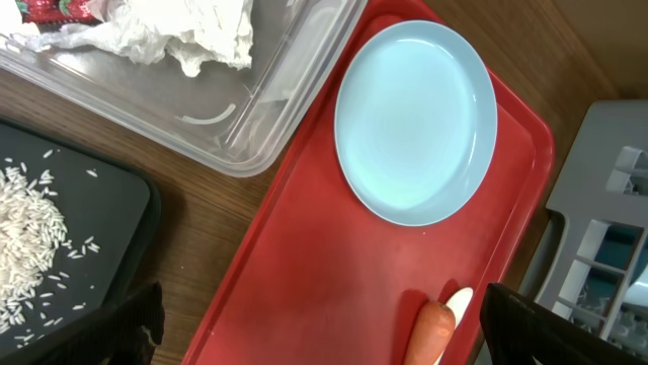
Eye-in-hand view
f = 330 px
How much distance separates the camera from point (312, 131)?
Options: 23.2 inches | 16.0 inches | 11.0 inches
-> 11.0 inches
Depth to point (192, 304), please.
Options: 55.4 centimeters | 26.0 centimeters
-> 26.0 centimeters
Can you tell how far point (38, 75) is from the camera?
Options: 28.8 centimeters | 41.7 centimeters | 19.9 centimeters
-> 19.9 centimeters
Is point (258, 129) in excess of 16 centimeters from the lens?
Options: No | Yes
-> Yes
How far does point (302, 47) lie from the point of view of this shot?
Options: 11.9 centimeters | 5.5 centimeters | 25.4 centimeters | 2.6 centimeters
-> 25.4 centimeters
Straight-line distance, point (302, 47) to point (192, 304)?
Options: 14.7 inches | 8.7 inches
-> 8.7 inches
